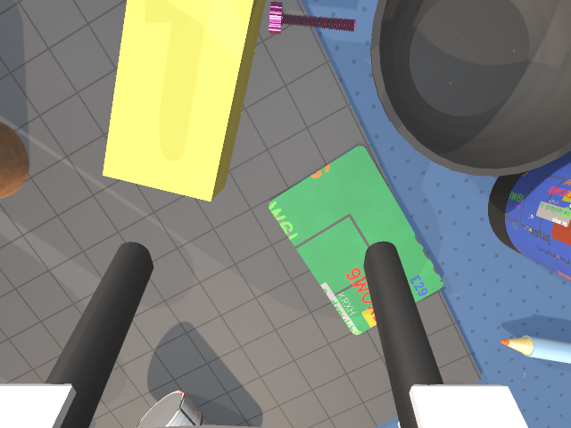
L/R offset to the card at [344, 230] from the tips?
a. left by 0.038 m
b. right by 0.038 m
b
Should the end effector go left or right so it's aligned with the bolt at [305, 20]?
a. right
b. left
a
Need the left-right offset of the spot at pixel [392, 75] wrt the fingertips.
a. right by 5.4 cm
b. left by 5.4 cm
a
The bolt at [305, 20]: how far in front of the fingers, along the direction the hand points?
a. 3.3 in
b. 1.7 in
a
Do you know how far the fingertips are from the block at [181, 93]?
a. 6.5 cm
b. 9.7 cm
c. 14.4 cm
a
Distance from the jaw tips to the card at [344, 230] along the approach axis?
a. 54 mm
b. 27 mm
a
